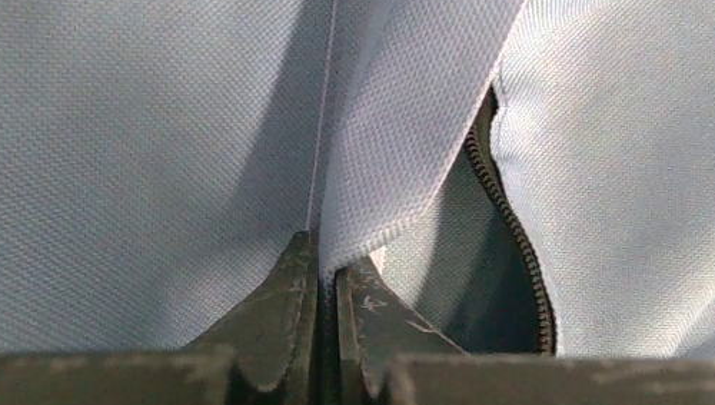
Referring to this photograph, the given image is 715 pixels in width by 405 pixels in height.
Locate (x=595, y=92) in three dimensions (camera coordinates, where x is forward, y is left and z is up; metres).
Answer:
(0.169, -0.065, 0.030)

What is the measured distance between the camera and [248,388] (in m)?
0.041

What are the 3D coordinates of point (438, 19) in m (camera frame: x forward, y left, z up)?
(0.124, -0.016, 0.037)

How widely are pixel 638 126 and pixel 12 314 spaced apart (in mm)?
161

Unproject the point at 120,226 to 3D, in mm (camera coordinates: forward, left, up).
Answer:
(123, 48, -5)

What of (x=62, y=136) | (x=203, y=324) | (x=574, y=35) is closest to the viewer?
(x=62, y=136)

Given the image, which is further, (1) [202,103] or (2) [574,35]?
(2) [574,35]

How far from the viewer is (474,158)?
155 millimetres

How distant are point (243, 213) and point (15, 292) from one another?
47 mm

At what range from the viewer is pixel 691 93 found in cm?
17.3

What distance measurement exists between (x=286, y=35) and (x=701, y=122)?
12.0cm

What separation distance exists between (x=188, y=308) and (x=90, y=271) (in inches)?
0.87

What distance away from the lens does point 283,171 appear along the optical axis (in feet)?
0.448

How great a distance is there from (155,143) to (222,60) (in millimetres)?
22

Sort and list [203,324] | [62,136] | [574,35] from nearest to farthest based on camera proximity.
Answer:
1. [62,136]
2. [203,324]
3. [574,35]

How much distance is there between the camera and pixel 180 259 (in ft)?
0.428

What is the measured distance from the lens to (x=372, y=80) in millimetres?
126

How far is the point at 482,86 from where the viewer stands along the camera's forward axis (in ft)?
0.411

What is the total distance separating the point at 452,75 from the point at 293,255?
1.91 inches

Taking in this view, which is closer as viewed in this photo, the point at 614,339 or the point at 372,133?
the point at 372,133

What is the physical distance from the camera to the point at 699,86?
0.568ft

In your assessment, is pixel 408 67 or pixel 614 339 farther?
pixel 614 339

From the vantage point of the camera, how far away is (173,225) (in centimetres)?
12.8
